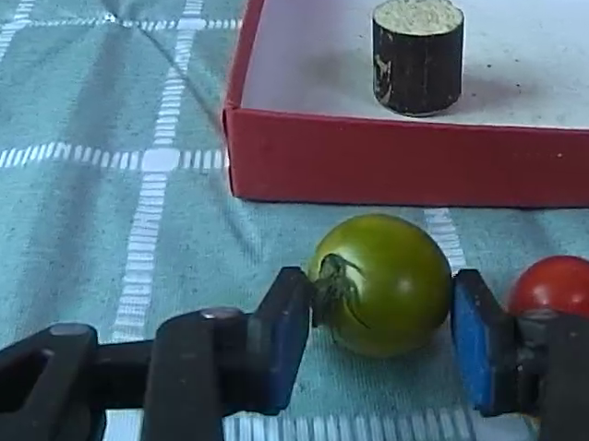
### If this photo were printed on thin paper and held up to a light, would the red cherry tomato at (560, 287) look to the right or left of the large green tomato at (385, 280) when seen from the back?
Left

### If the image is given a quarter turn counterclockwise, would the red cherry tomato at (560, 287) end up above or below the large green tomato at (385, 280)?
Above

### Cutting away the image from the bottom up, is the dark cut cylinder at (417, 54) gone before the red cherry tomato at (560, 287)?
No

